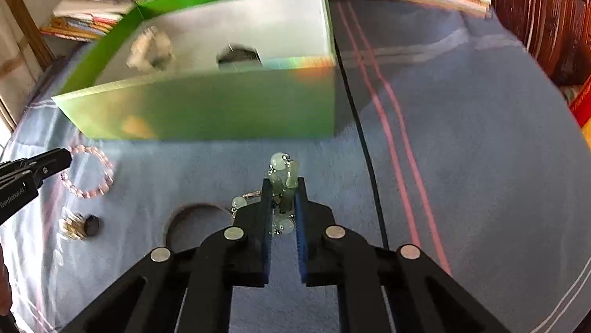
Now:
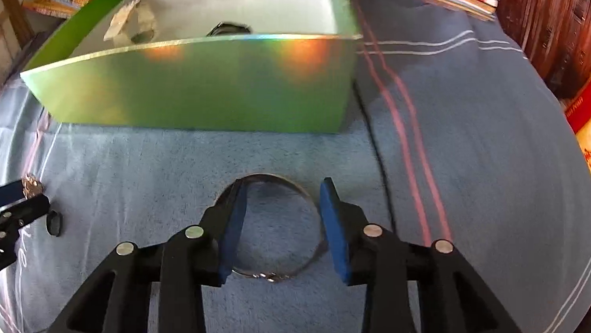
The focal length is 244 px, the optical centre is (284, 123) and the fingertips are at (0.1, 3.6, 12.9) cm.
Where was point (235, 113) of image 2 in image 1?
[245, 125]
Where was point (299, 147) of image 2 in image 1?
[299, 151]
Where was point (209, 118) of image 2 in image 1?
[223, 130]
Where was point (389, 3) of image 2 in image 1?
[385, 11]
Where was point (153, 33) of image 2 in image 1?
[170, 57]
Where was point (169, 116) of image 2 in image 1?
[189, 131]
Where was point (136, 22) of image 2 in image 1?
[155, 48]
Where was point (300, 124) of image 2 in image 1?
[299, 132]
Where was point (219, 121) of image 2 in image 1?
[231, 133]
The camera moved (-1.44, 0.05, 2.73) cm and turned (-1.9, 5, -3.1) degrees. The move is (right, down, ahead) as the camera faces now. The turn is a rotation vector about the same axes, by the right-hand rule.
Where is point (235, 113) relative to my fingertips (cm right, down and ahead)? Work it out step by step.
Same point in image 1: (245, 125)
Lens distortion: small
With the camera's turn undone = (245, 125) rotated by (1.9, -5, 3.1) degrees = (223, 114)
Shift in x = 223 − 235 = -12 px
Pixels from centre = 223 − 284 = -61 px
Depth = (focal length × move right − pixels from centre × move ahead) / shift = (244 × (-1.44) − (-61) × 2.73) / (-12) = (-351.36 − (-166.53)) / (-12) = -184.83 / (-12) = 15.4 cm
Right of the camera = (x − centre x) × depth / focal length = (235 − 284) × 15.4 / 244 = -3.1 cm
Down from the camera = (y − centre y) × depth / focal length = (113 − 123) × 15.4 / 244 = -0.6 cm
Offset = (right, down, depth) − fingertips = (-3.1, -0.6, 15.4) − (0.1, 3.6, 12.9) = (-3.2, -4.2, 2.5) cm
Between the fingers? no
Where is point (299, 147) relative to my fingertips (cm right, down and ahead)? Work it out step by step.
Same point in image 1: (299, 151)
Lens distortion: small
With the camera's turn undone = (299, 151) rotated by (1.9, -5, 3.1) degrees = (276, 143)
Shift in x = 276 − 299 = -23 px
Pixels from centre = 276 − 284 = -8 px
Depth = (focal length × move right − pixels from centre × move ahead) / shift = (244 × (-1.44) − (-8) × 2.73) / (-23) = (-351.36 − (-21.84)) / (-23) = -329.52 / (-23) = 14.3 cm
Right of the camera = (x − centre x) × depth / focal length = (299 − 284) × 14.3 / 244 = 0.9 cm
Down from the camera = (y − centre y) × depth / focal length = (147 − 123) × 14.3 / 244 = 1.4 cm
Offset = (right, down, depth) − fingertips = (0.9, 1.4, 14.3) − (0.1, 3.6, 12.9) = (0.8, -2.2, 1.4) cm
Between the fingers? no
